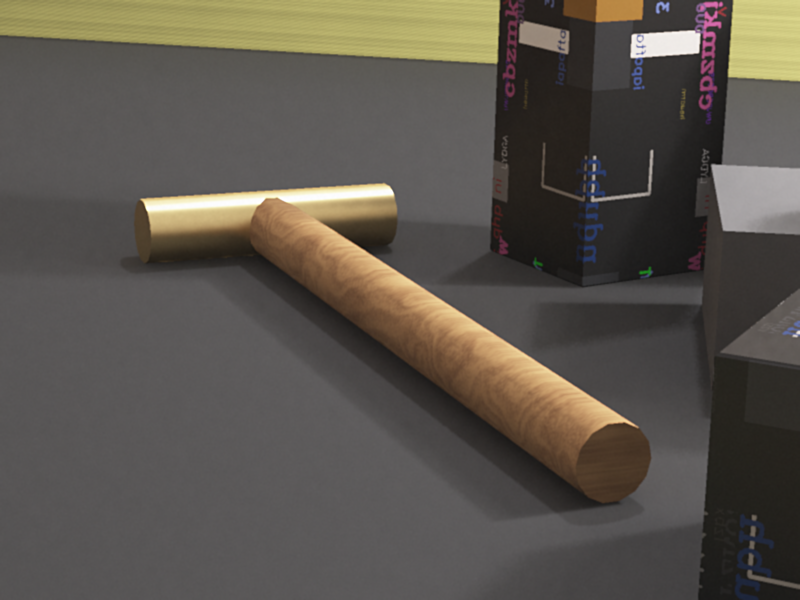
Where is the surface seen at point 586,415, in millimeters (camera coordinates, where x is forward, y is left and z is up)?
(582, -55, -34)

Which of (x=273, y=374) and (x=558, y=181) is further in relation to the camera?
(x=558, y=181)

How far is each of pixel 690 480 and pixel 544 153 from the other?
25.2 cm

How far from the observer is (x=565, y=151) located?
0.81 metres

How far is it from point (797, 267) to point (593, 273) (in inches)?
6.01

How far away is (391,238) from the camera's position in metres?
0.87

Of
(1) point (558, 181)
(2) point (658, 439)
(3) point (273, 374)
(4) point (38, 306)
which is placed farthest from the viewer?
(1) point (558, 181)

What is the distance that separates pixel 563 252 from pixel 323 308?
0.11 metres

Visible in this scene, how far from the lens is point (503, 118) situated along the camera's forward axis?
33.40 inches

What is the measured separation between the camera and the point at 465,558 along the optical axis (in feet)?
1.77

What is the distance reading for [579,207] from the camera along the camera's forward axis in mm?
809

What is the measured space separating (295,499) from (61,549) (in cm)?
7.4

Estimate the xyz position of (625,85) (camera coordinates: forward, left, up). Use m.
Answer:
(0.800, -0.091, 0.086)

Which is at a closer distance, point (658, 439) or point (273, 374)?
point (658, 439)

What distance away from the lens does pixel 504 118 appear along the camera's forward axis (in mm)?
848

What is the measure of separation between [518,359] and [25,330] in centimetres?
20.5

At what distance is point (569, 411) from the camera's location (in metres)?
0.59

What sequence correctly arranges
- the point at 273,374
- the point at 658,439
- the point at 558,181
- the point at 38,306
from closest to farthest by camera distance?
1. the point at 658,439
2. the point at 273,374
3. the point at 38,306
4. the point at 558,181

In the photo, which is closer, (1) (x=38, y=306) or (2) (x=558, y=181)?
(1) (x=38, y=306)

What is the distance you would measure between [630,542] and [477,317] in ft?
0.74

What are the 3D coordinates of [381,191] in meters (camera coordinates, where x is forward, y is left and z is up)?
(0.865, 0.008, 0.047)

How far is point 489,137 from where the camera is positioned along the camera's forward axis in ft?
3.68

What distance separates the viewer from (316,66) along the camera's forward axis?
1351 mm
